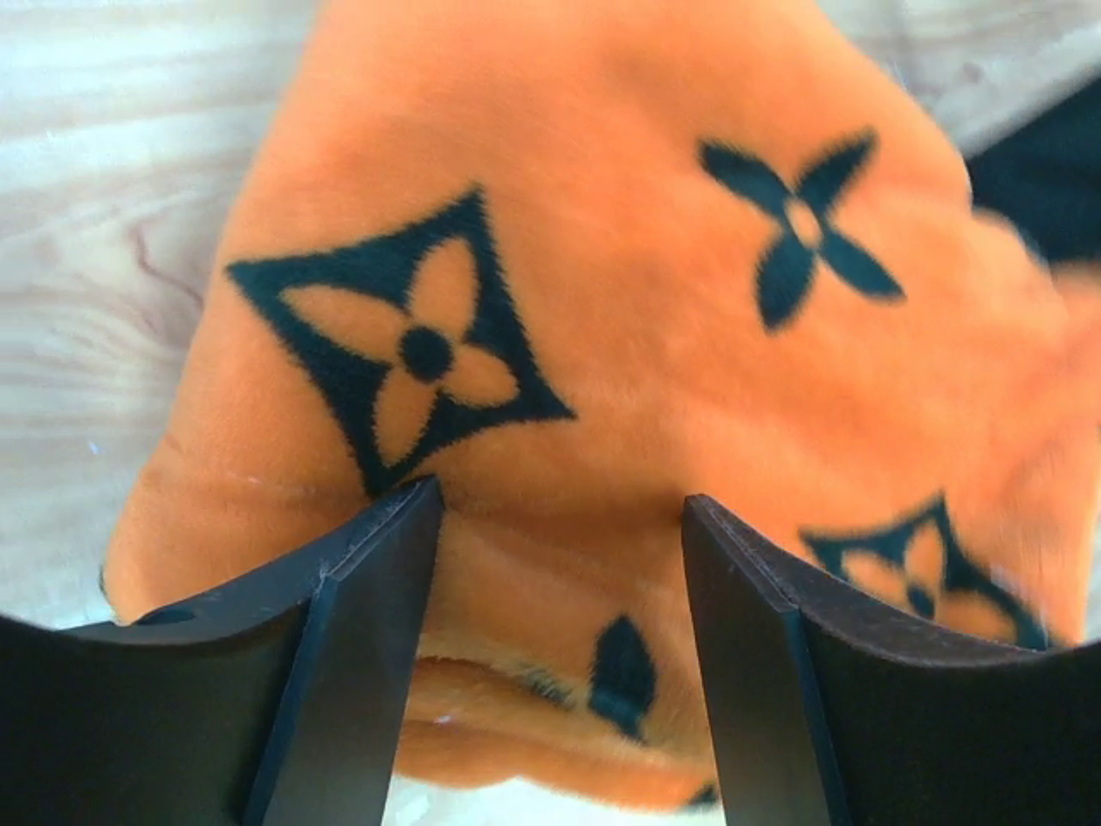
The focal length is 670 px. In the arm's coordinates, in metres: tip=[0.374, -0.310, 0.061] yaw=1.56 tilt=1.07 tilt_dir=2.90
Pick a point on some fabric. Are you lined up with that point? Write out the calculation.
Fabric: at (594, 262)
Going straight down, the gripper lands at: (557, 502)
Offset right in the image ~ 0.000 m
Offset up in the image ~ 0.050 m
Image right, in the arm's axes = (cos(yaw), sin(yaw)) = (cos(1.56), sin(1.56)) = (0.011, 1.000)
Image up, in the arm's axes = (-sin(yaw), cos(yaw)) = (-1.000, 0.011)
Move = offset right * image right + offset up * image up = 0.000 * (0.011, 1.000) + 0.050 * (-1.000, 0.011) = (-0.050, 0.001) m
New position = tip + move = (0.374, -0.310) + (-0.050, 0.001) = (0.324, -0.309) m
Distance to move = sqrt((-0.050)**2 + 0.001**2) = 0.050 m
Lined up (within 0.02 m)? 0.050 >= 0.02, so no
